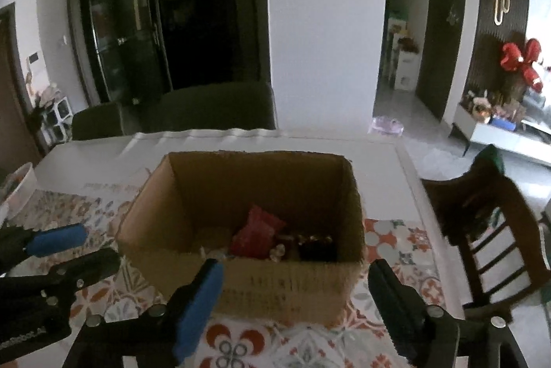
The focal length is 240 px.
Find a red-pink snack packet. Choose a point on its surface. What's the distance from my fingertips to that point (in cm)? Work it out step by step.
Where the fingertips would meet: at (298, 262), depth ≈ 12.9 cm
Red-pink snack packet: at (255, 233), depth ≈ 32.3 cm
Ahead = object depth − fingertip depth = 32.3 − 12.9 = 19.4 cm
Right of the fingertips ≈ -5.7 cm
Down from the fingertips ≈ 1.5 cm
Straight-line distance = √(ahead² + right² + down²) = √(19.4² + (-5.7)² + 1.5²) = 20.3 cm
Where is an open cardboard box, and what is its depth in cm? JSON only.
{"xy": [284, 286], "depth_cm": 19.5}
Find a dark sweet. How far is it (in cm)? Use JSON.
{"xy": [317, 248], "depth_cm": 34.6}
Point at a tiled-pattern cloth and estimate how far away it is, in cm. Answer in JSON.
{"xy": [303, 357], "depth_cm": 24.5}
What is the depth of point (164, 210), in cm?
28.2
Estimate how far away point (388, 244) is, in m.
0.363
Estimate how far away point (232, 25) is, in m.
1.173
